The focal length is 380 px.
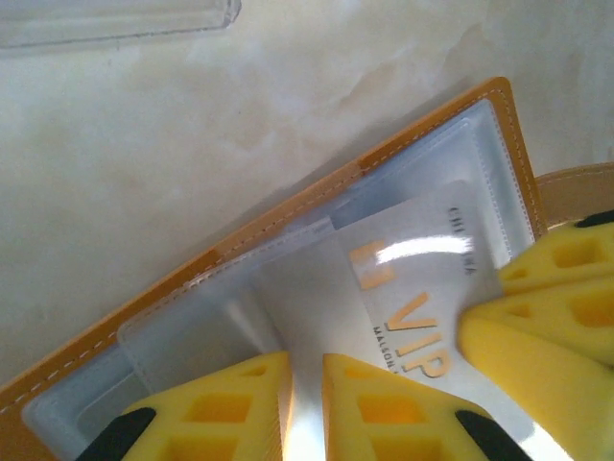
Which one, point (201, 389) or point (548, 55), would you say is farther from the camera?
point (548, 55)

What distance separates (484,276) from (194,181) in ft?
0.245

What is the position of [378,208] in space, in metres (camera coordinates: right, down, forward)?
(0.020, -0.006, 0.095)

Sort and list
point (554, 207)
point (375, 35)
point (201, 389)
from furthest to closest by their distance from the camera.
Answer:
point (554, 207), point (375, 35), point (201, 389)

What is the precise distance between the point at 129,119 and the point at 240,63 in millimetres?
28

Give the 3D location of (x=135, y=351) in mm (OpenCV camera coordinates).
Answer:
(-35, 25, 80)

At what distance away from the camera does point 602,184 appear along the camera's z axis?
12.9cm

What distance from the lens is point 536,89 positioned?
13.1cm

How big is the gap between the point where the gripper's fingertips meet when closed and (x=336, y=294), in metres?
0.022

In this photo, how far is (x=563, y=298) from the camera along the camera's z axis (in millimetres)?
82

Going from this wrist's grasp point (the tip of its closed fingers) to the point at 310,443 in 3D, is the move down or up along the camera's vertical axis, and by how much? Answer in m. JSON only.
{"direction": "down", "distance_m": 0.020}

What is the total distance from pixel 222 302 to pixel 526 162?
0.106 meters

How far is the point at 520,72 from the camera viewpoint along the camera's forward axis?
12.6 centimetres

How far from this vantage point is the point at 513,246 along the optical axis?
124 mm

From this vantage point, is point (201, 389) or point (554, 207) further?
point (554, 207)

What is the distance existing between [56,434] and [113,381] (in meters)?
0.015

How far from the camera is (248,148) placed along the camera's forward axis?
0.090 metres

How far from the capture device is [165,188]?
8.4 centimetres

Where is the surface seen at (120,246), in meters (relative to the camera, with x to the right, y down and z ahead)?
(-0.039, 0.003, 0.081)

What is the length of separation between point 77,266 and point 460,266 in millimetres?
87

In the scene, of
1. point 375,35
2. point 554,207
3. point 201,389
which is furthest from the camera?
point 554,207

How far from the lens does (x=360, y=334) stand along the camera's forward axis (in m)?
0.094

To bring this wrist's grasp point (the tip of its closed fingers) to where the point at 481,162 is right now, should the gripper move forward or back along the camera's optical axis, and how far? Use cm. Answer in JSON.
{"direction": "forward", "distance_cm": 1.9}

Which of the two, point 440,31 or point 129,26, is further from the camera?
point 440,31

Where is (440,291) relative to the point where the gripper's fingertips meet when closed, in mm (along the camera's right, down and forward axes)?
(34, -20, 0)

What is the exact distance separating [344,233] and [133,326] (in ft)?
0.167

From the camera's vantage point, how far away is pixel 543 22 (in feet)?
0.419
